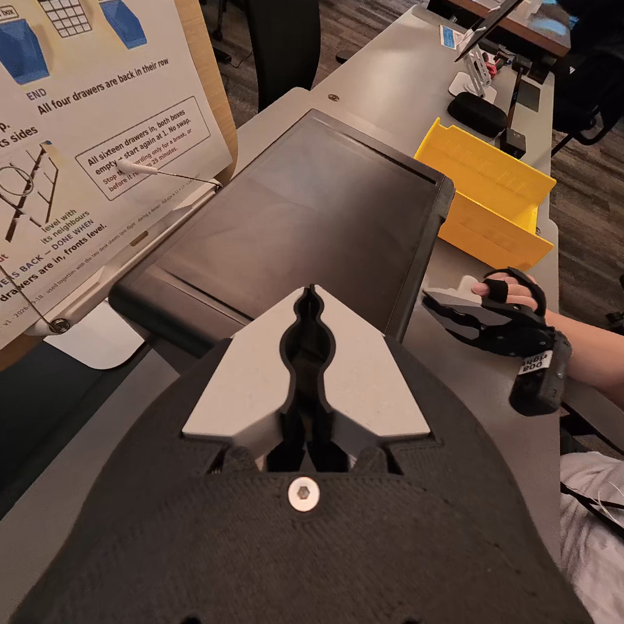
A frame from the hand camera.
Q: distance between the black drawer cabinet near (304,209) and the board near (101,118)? about 16.1 centimetres
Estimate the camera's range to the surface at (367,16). about 297.5 centimetres
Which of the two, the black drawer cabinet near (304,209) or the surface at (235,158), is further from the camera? the surface at (235,158)
